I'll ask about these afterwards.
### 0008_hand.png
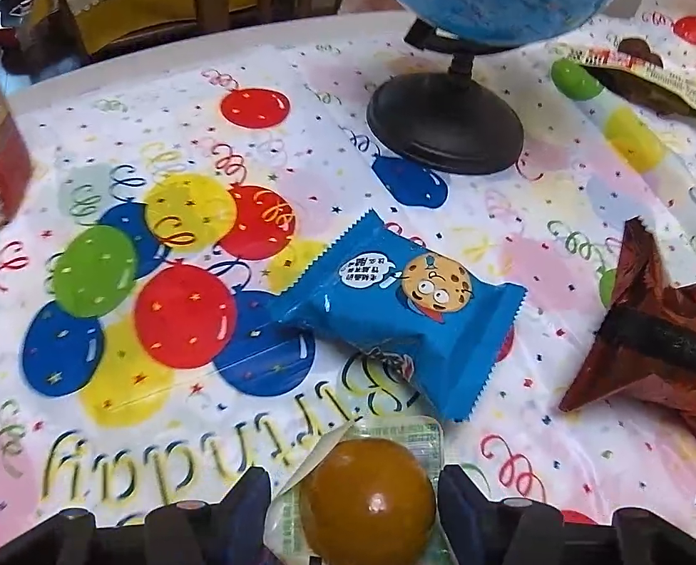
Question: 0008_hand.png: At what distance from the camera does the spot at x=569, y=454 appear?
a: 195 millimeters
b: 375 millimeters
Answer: a

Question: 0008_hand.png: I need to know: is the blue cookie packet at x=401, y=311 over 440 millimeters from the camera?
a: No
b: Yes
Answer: a

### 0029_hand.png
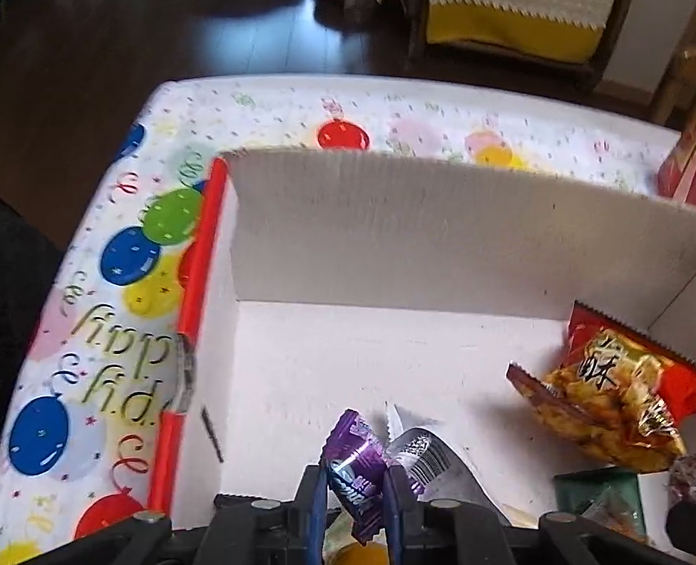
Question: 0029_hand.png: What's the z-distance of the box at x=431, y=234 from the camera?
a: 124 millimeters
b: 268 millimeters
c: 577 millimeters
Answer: b

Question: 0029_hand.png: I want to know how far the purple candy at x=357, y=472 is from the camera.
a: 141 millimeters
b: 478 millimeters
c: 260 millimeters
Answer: a

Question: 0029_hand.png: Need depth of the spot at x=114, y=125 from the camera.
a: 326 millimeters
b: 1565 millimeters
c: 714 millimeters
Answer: b

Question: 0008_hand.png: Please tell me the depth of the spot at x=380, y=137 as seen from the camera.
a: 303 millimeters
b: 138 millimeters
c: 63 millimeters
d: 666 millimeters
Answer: a

